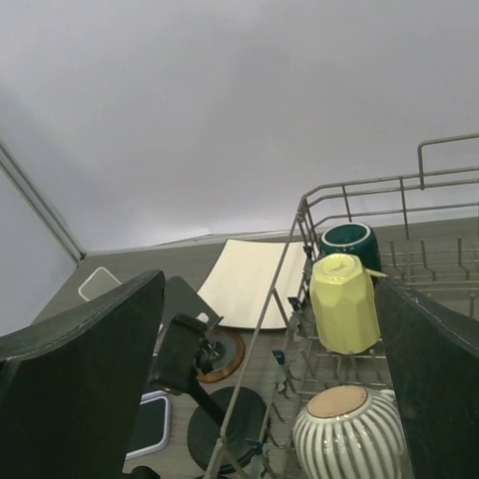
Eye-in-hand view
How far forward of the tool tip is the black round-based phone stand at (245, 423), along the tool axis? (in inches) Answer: 2.2 inches ahead.
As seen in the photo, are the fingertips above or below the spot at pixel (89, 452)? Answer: The fingertips appear above the spot at pixel (89, 452) in the photo.
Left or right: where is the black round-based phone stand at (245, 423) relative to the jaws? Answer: I'd say left.
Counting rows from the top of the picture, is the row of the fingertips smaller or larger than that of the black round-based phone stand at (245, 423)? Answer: The row number is smaller for the fingertips.
